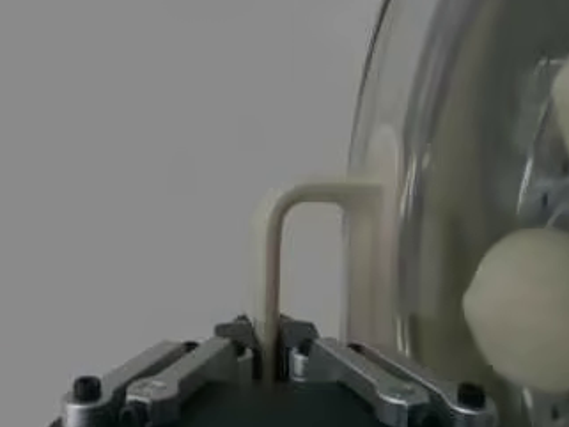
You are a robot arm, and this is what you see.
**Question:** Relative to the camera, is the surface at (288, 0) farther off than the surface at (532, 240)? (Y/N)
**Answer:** Y

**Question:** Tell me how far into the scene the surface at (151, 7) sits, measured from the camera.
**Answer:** around 50.2 cm

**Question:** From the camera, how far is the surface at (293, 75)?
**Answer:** around 52.4 cm

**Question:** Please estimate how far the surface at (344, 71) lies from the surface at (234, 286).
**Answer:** around 21.8 cm

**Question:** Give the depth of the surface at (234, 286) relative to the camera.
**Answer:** around 53.5 cm

